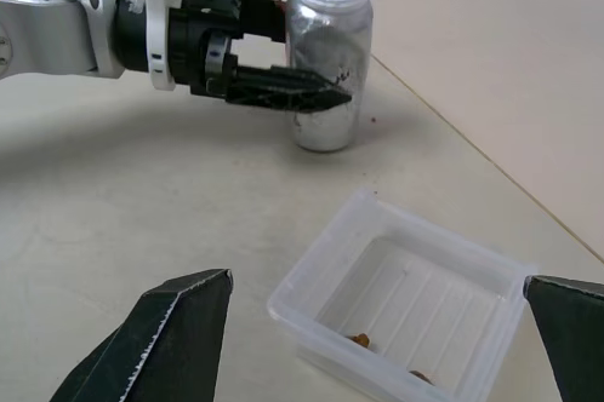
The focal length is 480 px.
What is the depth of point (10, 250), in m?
0.260
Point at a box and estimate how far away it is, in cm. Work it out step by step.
Position in the image: (403, 315)
Endpoints: (297, 264), (503, 359)
Size in the image = √((503 - 297)² + (359 - 264)²) = 227 px
Actual size ≈ 11.6 cm
Depth = focal length × actual size / size in the image = 480 × 11.6 / 227 = 24.5 cm
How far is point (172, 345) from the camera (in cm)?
7.0
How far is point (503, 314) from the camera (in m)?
0.256
